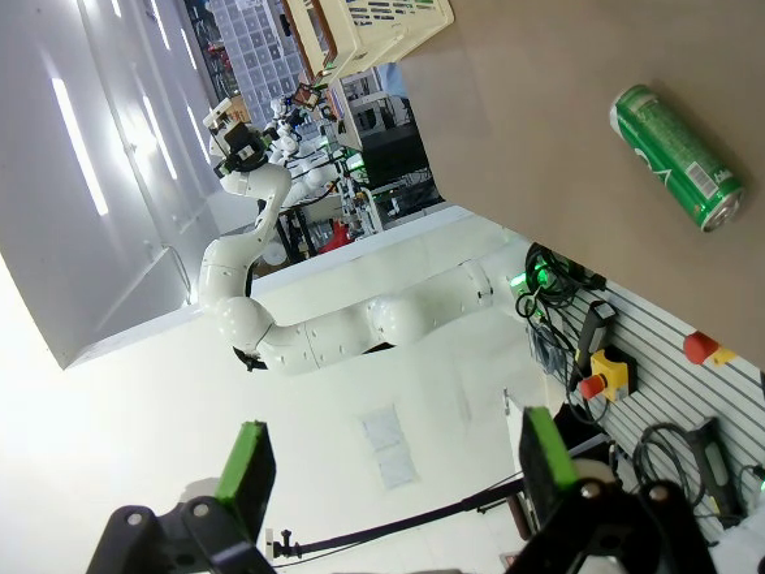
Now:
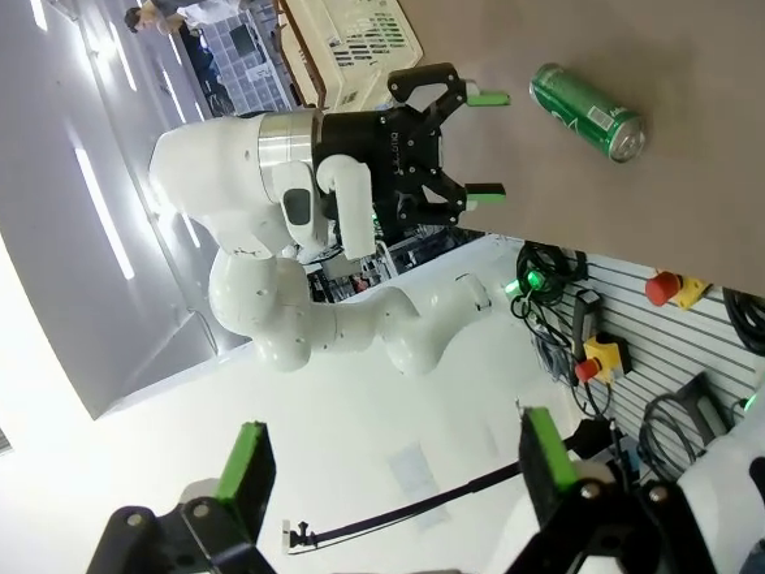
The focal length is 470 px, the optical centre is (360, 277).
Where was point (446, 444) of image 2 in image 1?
[421, 407]
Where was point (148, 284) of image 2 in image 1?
[122, 219]
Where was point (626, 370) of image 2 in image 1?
[631, 390]
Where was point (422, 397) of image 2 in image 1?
[400, 359]
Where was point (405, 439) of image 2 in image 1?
[379, 400]
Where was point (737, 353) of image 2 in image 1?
[758, 414]
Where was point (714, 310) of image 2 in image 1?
[746, 368]
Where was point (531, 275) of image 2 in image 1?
[541, 272]
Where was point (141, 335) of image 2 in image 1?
[113, 274]
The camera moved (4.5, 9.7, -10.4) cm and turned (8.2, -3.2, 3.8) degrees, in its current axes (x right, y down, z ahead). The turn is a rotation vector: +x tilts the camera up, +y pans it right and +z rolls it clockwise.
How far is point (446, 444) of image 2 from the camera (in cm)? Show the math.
Same point in image 1: (421, 407)
Lens distortion: too large to triangulate
Depth by eye ≈ 225.9 cm
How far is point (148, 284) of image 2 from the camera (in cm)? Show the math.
Same point in image 1: (122, 219)
Lens distortion: too large to triangulate
Depth by eye ≈ 343.3 cm
